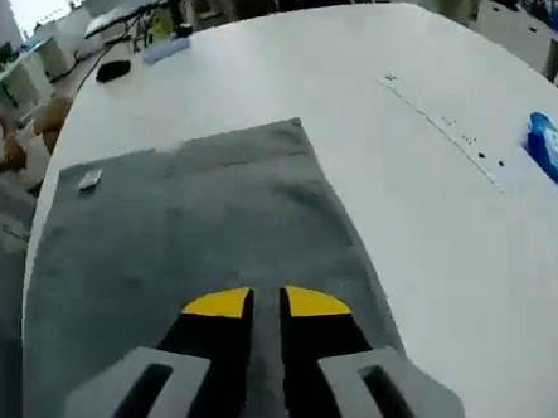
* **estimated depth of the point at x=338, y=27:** 53.4 cm
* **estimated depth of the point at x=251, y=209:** 25.0 cm
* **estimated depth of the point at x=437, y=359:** 15.9 cm
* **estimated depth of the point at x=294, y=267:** 21.5 cm
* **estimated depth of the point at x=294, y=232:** 23.4 cm
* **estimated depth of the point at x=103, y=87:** 45.9 cm
